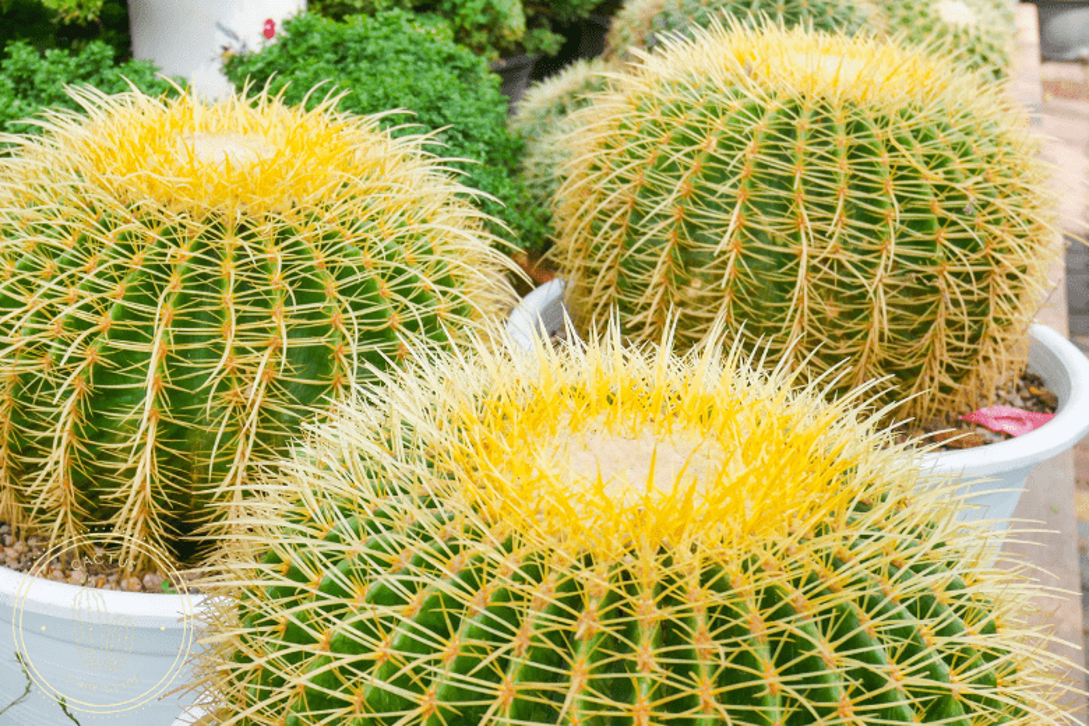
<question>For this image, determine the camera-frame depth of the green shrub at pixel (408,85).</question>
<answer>About 139.5 cm.</answer>
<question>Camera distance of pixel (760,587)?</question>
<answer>About 72.9 cm.</answer>
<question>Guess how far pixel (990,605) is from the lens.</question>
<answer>About 76.7 cm.</answer>
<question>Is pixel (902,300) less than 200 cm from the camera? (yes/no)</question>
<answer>Yes.</answer>
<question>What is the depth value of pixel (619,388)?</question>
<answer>About 81.2 cm.</answer>
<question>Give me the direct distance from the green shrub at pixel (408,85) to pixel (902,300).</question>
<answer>About 53.0 cm.</answer>
